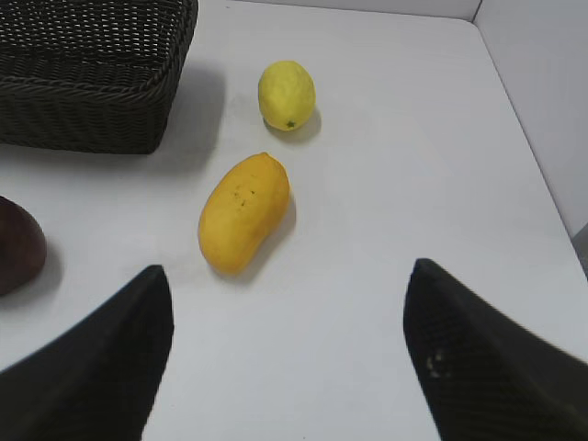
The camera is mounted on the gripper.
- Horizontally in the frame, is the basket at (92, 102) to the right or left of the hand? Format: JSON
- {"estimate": "left"}
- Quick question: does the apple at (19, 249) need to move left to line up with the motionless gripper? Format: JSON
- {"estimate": false}
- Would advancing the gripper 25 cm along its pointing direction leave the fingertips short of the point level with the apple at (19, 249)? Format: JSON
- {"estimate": false}
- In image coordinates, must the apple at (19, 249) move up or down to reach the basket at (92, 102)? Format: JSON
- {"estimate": "up"}
